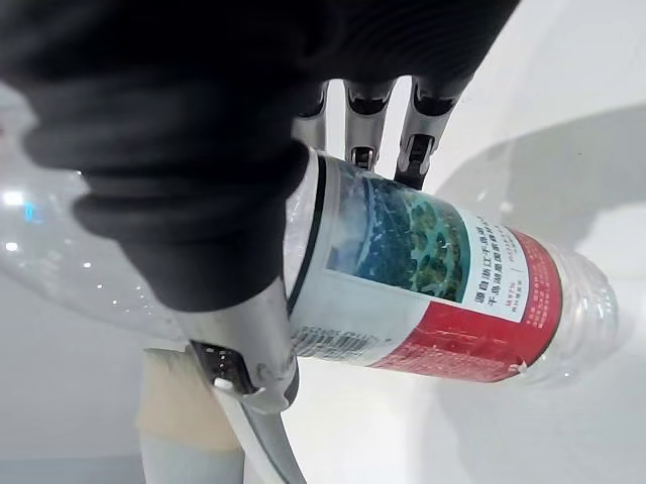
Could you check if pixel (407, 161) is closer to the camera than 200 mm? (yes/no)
Yes.

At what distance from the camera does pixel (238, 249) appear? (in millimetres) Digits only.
54

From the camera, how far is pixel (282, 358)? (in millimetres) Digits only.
78

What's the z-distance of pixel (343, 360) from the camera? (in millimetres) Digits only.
103

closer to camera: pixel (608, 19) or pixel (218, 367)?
pixel (218, 367)

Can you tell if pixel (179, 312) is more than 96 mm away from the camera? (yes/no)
No.

